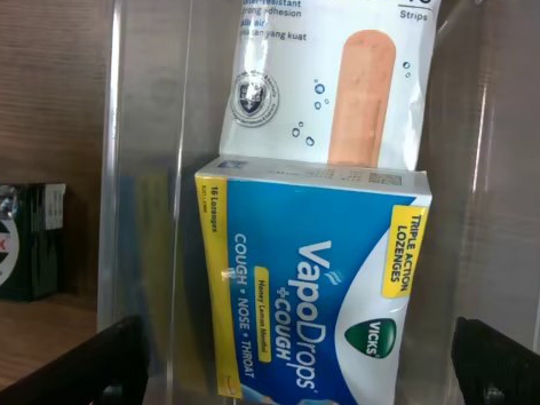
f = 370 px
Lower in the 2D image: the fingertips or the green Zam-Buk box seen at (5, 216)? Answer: In the 2D image, the fingertips appear lower than the green Zam-Buk box seen at (5, 216).
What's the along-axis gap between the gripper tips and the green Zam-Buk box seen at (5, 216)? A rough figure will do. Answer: Still 92mm.
